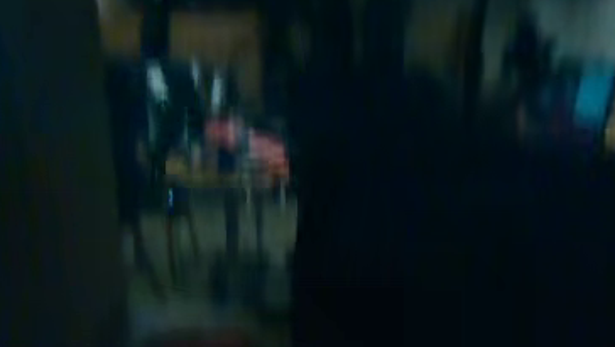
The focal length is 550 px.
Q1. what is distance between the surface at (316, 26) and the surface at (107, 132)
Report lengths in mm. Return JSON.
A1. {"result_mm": 163}

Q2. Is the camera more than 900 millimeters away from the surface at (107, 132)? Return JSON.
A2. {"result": false}

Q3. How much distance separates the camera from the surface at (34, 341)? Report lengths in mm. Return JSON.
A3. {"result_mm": 440}

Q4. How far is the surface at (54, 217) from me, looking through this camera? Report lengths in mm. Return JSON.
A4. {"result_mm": 408}

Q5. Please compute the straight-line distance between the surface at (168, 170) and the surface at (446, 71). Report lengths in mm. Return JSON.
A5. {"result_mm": 202}

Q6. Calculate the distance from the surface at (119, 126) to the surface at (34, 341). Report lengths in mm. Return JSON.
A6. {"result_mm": 203}

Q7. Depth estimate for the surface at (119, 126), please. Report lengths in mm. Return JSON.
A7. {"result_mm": 386}

